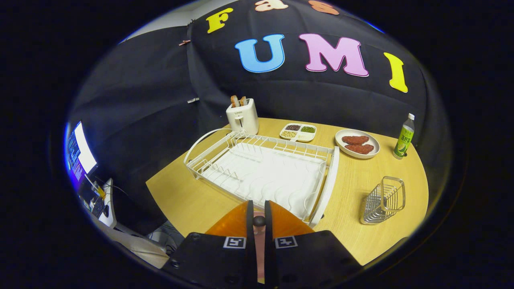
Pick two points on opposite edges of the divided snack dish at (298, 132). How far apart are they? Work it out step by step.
Real size: about 15.1 cm
Edges: (281, 130), (315, 134)
Apparent size = sqrt((315 - 281)^2 + (134 - 130)^2) = 34 px
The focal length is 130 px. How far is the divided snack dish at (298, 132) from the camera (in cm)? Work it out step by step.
Depth = focal length * real size / apparent size = 130 * 15.1 / 34 = 57.7 cm
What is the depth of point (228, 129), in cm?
72.8
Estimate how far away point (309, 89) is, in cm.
59.6
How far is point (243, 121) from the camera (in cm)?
53.6
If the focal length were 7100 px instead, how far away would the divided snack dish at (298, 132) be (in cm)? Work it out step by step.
Depth = focal length * real size / apparent size = 7100 * 15.1 / 34 = 3153.2 cm
